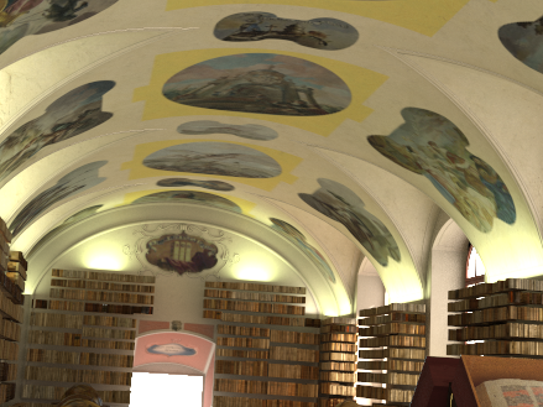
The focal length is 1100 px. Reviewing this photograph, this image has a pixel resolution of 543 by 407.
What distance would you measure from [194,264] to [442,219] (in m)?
11.9

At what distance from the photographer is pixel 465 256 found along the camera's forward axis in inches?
1119

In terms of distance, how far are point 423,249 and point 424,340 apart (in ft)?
7.60

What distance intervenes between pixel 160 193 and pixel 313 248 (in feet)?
17.7

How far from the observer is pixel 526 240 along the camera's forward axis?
21.5 metres

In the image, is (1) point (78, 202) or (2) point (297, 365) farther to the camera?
(2) point (297, 365)

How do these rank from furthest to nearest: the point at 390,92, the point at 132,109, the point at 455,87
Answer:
the point at 132,109 > the point at 390,92 > the point at 455,87

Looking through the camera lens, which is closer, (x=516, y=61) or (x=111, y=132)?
(x=516, y=61)

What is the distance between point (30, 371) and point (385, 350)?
12.7 m

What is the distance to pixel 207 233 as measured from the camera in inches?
1476

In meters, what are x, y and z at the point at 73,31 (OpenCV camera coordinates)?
(-2.94, -2.55, 16.07)

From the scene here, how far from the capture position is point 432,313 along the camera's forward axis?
1105 inches

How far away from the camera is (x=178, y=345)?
37867 mm

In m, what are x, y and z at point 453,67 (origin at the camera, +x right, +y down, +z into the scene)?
(3.06, -2.30, 18.56)

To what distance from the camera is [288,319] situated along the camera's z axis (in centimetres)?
3667

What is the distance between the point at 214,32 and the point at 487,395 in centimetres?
1274

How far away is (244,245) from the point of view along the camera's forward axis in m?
37.6

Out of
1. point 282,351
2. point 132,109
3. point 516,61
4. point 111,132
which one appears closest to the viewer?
point 516,61

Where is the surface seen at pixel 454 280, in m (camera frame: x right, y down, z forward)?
(4.64, 1.93, 28.28)

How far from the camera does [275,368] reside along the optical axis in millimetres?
36325

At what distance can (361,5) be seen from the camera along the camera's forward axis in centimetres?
1678

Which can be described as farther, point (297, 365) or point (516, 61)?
point (297, 365)

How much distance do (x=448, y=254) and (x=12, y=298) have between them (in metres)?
12.2
